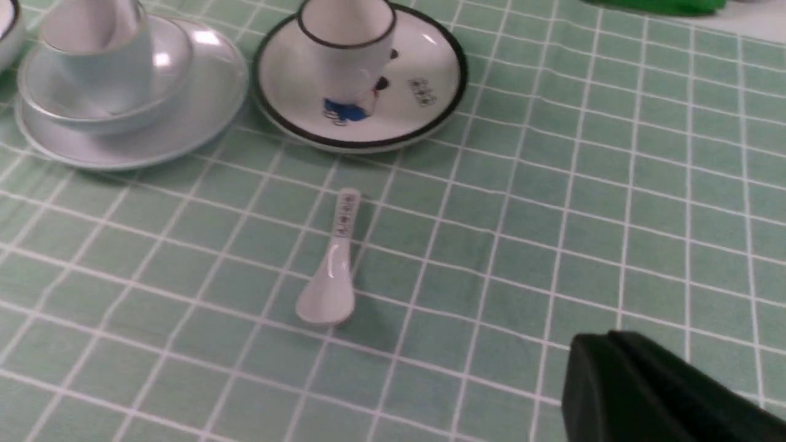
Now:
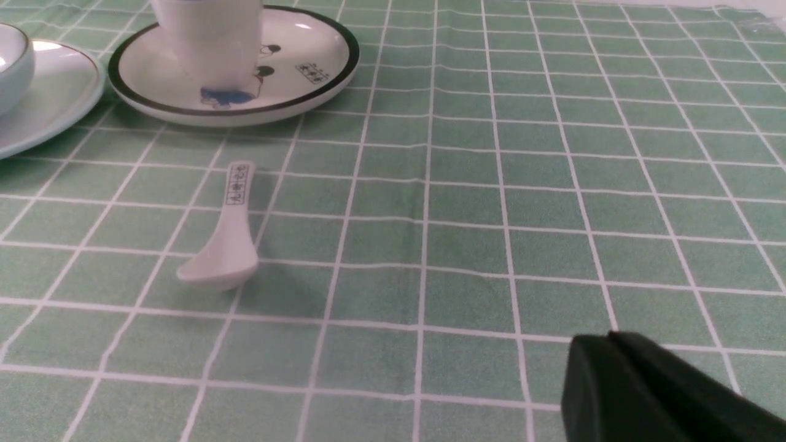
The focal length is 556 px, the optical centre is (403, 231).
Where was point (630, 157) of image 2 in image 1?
[680, 239]
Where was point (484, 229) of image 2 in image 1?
[534, 292]
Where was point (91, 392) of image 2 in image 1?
[229, 386]
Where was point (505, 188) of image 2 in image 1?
[561, 252]
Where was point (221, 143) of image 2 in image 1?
[335, 161]
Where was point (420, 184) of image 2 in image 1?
[491, 235]
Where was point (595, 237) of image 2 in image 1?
[623, 317]
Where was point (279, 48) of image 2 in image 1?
[396, 54]
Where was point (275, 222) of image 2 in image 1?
[369, 254]
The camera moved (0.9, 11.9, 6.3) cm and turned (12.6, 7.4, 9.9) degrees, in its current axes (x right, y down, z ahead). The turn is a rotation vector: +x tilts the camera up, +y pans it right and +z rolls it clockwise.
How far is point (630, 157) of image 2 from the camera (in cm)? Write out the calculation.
In image 1: (680, 239)
Lens distortion: small
Corrected for the turn = (680, 239) rotated by (-12.6, -7.4, -9.9) degrees = (607, 319)
Disparity in y = 319 - 157 = 162 px
Pixels from centre = 319 - 231 = 88 px
Depth = (focal length * move down - pixels from centre * move ahead) / disparity = (556 * 11.9 - 88 * 6.3) / 162 = (6616.4 - 554.4) / 162 = 6062 / 162 = 37.4 cm
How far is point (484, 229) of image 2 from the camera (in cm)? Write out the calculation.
In image 1: (534, 292)
Lens distortion: small
Corrected for the turn = (534, 292) rotated by (-12.6, -7.4, -9.9) degrees = (484, 399)
Disparity in y = 399 - 229 = 170 px
Pixels from centre = 399 - 231 = 168 px
Depth = (focal length * move down - pixels from centre * move ahead) / disparity = (556 * 11.9 - 168 * 6.3) / 170 = (6616.4 - 1058.4) / 170 = 5558 / 170 = 32.7 cm
